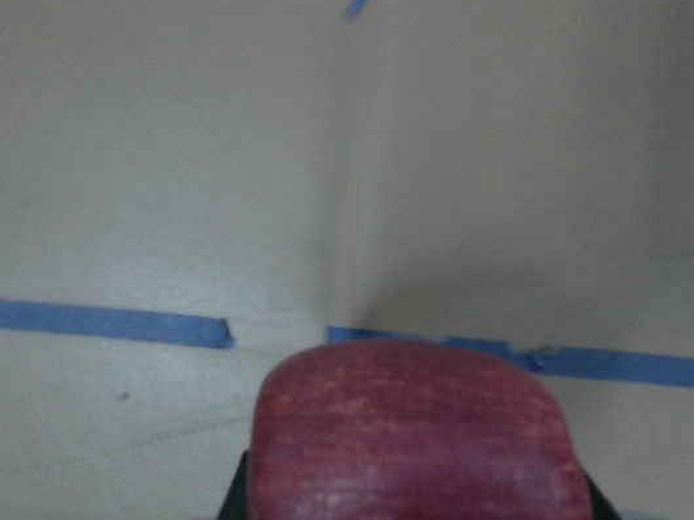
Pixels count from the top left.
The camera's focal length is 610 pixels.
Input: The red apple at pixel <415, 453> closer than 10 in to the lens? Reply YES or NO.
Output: YES
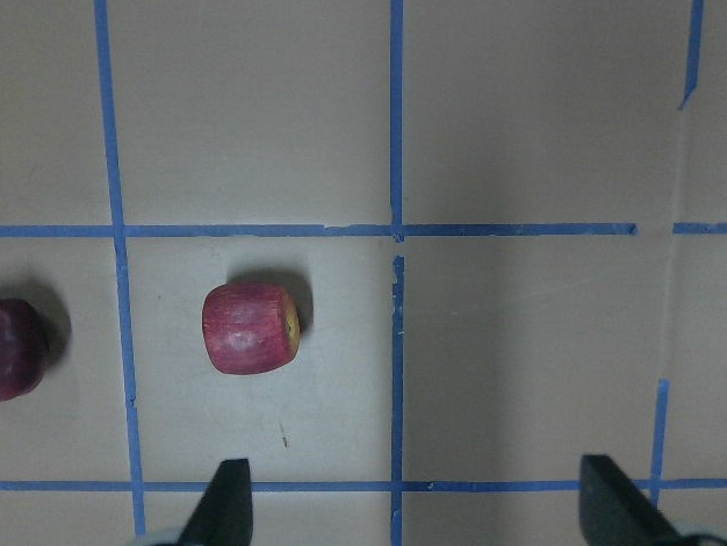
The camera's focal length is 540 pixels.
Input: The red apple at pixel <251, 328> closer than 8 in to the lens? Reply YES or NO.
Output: NO
